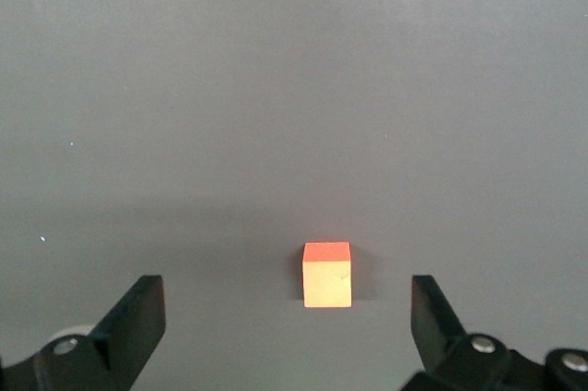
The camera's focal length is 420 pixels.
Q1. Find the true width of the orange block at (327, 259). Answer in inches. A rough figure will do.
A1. 2 inches

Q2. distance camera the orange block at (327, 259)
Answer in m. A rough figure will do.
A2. 0.53 metres

